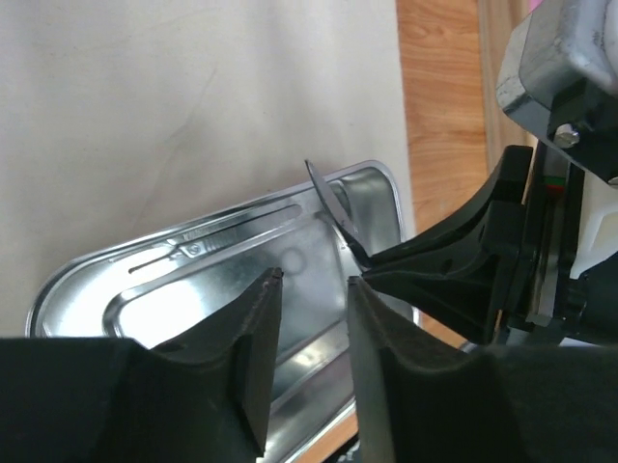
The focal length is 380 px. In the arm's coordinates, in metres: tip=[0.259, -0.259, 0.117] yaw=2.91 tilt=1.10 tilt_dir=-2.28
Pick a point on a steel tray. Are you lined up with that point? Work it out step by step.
Steel tray: pixel (222, 231)
Spot straight below the gripper: (198, 268)
Gap right in the image ≈ 0.014 m
Gap up in the image ≈ 0.022 m
Image right, in the arm's axes = (cos(yaw), sin(yaw)) = (cos(2.91), sin(2.91)) = (-0.973, 0.230)
Image up, in the arm's axes = (-sin(yaw), cos(yaw)) = (-0.230, -0.973)
Move = gap right · image right + gap up · image up = 0.014 · (-0.973, 0.230) + 0.022 · (-0.230, -0.973) = (-0.019, -0.018) m
New position = tip + move = (0.259, -0.259) + (-0.019, -0.018) = (0.240, -0.277) m
Distance to move = √((-0.019)² + (-0.018)²) = 0.026 m
Lined up (within 0.02 m)? 0.026 ≥ 0.02, so no
